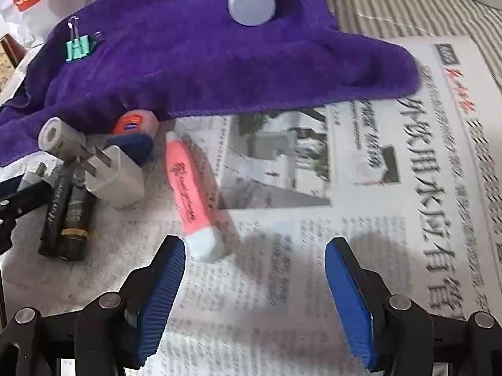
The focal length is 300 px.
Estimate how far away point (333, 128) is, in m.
0.166
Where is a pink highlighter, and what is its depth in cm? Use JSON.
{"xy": [191, 195], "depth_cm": 15.5}
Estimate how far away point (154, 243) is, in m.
0.158
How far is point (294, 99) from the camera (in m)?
0.174
